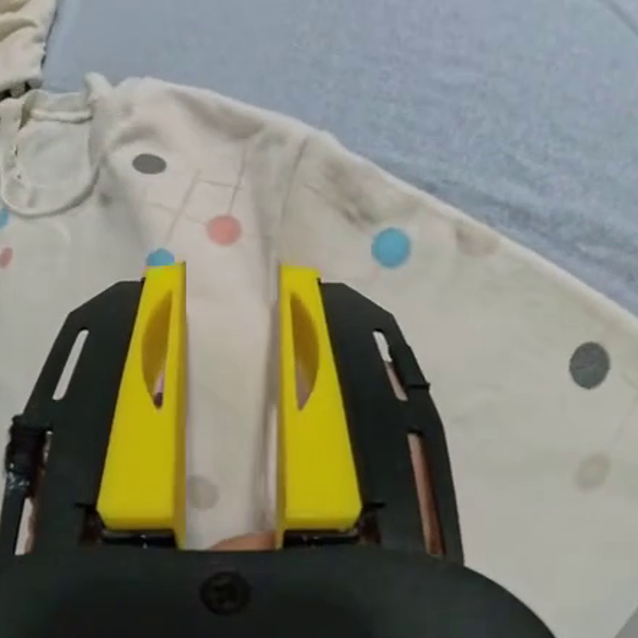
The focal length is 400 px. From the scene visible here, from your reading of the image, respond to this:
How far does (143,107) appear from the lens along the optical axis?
0.220m

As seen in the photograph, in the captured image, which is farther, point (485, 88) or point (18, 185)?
point (18, 185)

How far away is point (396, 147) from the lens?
19.7cm

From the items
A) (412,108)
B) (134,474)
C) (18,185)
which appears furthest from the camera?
(18,185)

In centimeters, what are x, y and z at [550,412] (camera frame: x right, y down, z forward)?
(10.1, 4.0, 16.0)

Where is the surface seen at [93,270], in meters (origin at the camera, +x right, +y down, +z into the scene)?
(-0.136, -0.029, 0.216)

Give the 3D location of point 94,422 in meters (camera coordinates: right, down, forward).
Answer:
(-0.043, 0.021, 0.069)

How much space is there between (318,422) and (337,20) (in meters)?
0.257

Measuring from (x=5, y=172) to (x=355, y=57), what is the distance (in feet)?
0.994

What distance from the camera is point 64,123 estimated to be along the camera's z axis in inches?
10.25

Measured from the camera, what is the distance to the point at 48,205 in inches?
9.51

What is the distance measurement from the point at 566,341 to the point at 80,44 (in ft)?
1.479

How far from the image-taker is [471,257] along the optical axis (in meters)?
0.173

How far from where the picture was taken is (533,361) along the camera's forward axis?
0.166m

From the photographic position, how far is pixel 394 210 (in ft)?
0.599

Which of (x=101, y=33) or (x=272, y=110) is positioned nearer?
(x=272, y=110)

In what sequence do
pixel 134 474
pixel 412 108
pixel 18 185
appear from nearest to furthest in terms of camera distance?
pixel 134 474 < pixel 412 108 < pixel 18 185

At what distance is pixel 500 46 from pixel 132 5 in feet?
1.071

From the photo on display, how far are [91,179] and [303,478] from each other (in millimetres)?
256

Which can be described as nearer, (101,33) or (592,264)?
(592,264)

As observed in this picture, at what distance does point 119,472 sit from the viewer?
2.46 inches

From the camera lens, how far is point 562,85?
18.2 centimetres

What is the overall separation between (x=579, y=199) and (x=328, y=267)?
5.01 inches
